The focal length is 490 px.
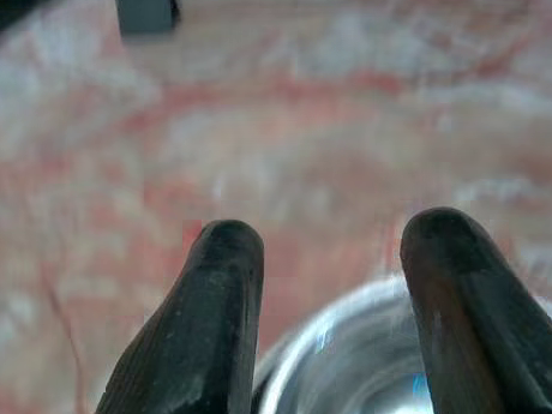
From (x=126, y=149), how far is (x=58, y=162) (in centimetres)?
5.3

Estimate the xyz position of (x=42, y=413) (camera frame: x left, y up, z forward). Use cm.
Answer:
(10.9, -9.7, 22.8)

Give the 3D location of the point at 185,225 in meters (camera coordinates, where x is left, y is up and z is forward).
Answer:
(0.060, -0.012, 0.324)

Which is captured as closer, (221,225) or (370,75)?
(221,225)

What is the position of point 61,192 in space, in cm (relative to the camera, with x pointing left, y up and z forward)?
(15.7, 1.1, 36.2)

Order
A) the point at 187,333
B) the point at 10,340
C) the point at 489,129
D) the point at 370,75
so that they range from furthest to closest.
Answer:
1. the point at 370,75
2. the point at 489,129
3. the point at 10,340
4. the point at 187,333

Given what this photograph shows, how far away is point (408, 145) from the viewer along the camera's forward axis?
38.3 centimetres

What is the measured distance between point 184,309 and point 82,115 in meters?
0.430

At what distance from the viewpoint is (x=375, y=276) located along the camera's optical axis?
27.9 centimetres

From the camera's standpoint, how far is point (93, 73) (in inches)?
20.76

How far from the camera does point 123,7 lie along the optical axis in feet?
1.926

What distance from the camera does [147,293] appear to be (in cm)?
28.1

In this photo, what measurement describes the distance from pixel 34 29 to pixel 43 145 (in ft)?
1.054

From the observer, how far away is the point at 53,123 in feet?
1.465

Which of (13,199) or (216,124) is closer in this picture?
(13,199)

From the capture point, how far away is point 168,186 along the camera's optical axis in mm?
359

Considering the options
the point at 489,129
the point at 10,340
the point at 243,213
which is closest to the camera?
the point at 10,340

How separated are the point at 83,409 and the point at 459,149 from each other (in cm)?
31.0

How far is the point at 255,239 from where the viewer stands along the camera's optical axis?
3.93 inches

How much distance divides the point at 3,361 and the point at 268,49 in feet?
1.365

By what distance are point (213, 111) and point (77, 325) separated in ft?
0.788

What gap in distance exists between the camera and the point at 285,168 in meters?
0.368
